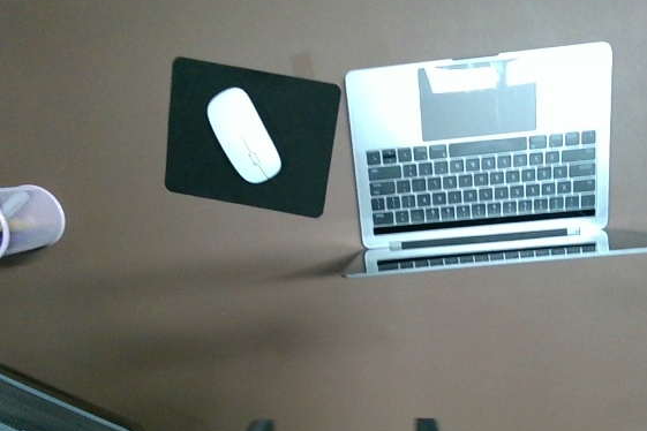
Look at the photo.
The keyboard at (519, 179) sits 53.6 centimeters from the camera.
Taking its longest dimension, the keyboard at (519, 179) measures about 27.2 centimeters.
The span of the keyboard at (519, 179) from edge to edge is 10.1 centimeters.
